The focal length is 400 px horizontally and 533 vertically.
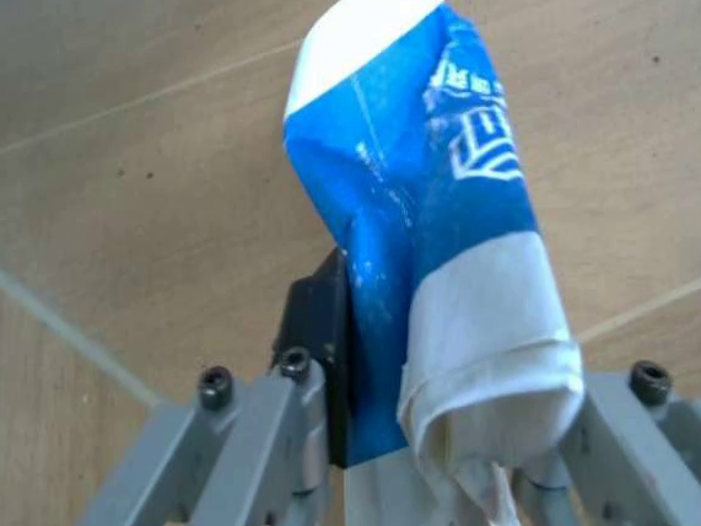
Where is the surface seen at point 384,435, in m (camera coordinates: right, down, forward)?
(0.010, 0.036, 0.109)

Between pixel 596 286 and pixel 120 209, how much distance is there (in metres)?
0.187

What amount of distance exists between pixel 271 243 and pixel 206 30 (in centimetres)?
10.5

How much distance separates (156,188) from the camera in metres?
0.170

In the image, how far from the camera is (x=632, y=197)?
0.150m

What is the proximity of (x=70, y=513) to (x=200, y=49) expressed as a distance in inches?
6.21

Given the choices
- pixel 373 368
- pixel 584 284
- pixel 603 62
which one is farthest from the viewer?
pixel 603 62

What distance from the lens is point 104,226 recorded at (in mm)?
166

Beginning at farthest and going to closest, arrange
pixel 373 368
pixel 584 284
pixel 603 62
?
pixel 603 62
pixel 584 284
pixel 373 368

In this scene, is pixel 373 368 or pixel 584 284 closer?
pixel 373 368

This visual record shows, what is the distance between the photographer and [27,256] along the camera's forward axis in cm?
16.5

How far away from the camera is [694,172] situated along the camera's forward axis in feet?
0.496

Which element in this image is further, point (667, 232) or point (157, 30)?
point (157, 30)

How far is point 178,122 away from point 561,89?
0.561ft

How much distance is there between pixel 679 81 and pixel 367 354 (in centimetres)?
16.7

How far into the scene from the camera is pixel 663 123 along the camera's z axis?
0.161 metres

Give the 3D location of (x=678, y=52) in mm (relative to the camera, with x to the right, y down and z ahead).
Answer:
(146, -70, 174)

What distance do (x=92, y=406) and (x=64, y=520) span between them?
2.7cm

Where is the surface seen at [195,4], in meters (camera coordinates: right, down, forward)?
(-0.082, -0.102, 0.213)

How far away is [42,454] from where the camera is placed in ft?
0.446

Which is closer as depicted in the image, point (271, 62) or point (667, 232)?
point (667, 232)

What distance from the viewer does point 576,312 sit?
5.35 inches

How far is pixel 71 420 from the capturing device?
13.9 cm
